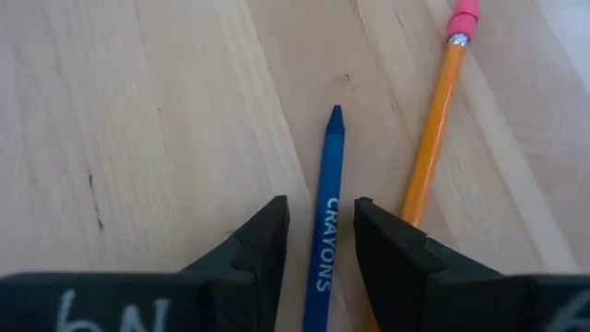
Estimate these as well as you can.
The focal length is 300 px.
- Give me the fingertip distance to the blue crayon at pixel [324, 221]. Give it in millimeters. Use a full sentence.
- From the fingertips, the distance to the blue crayon at pixel [324, 221] comes to 3 mm.
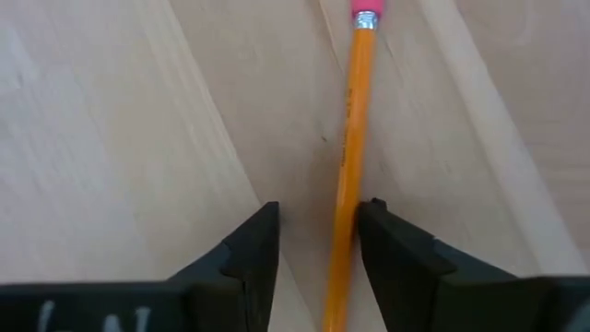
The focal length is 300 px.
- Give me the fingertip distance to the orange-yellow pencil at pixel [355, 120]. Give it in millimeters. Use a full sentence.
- From the fingertips, the distance to the orange-yellow pencil at pixel [355, 120] comes to 36 mm.
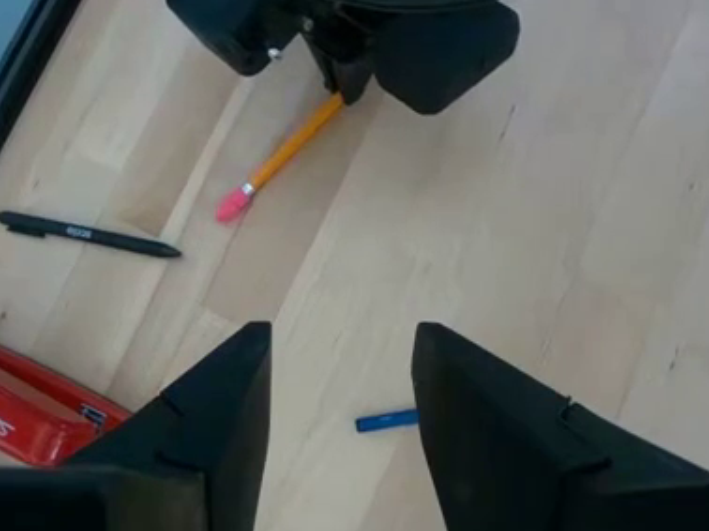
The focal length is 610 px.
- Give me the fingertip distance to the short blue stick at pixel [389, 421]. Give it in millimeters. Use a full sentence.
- From the fingertips, the distance to the short blue stick at pixel [389, 421] comes to 243 mm.
